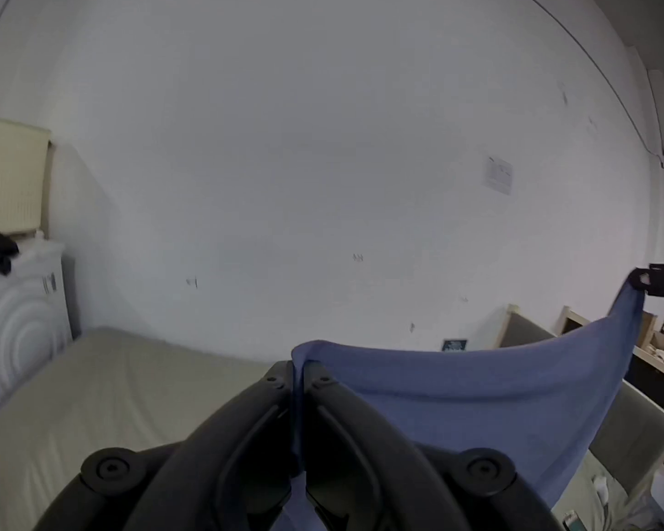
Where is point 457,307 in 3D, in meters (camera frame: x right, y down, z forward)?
(0.633, 0.214, 1.209)

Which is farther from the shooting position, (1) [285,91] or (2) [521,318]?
(2) [521,318]

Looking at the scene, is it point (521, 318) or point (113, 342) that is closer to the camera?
point (113, 342)

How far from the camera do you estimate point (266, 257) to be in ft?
3.19

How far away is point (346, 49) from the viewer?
0.81m

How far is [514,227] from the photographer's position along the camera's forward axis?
3.848 feet

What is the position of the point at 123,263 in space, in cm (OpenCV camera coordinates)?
(-87.5, 0.2, 86.1)

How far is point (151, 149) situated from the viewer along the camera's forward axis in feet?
2.54

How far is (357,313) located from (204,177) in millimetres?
832

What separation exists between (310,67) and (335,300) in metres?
0.95

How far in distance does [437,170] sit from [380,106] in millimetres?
358

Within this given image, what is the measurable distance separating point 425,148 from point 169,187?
1.05 meters

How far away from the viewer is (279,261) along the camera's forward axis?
0.99m

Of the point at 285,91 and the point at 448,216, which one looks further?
the point at 448,216

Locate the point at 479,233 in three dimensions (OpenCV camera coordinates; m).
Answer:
(0.715, -0.141, 1.132)

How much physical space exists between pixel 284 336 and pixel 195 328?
0.39 m

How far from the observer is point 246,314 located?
3.323 feet

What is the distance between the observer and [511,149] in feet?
3.48

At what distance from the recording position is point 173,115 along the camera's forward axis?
0.76 meters

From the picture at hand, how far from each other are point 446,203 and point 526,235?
61.9 centimetres

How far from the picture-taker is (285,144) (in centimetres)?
87.8
